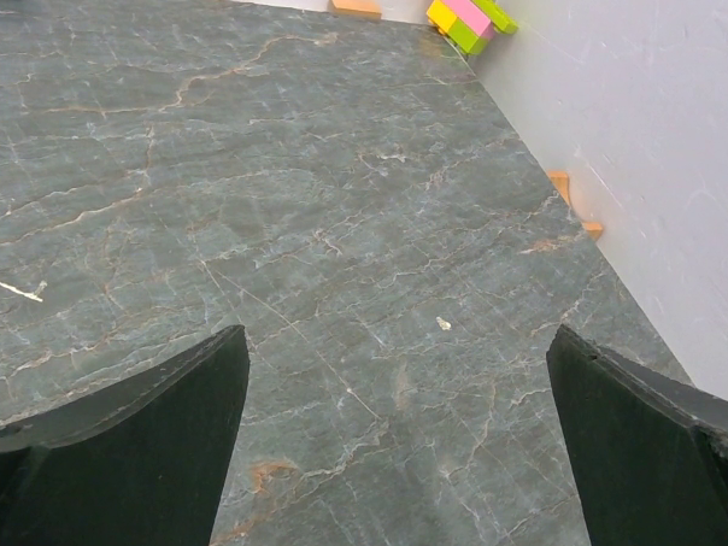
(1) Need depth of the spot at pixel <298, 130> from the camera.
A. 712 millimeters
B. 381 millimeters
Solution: B. 381 millimeters
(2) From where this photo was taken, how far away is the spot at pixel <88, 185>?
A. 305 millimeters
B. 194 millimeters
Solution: A. 305 millimeters
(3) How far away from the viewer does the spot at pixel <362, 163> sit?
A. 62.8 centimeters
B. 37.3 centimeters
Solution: B. 37.3 centimeters
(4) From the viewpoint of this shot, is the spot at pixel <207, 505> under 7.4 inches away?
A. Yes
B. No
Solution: A. Yes
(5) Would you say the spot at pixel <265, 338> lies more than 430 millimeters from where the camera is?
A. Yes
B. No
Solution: B. No
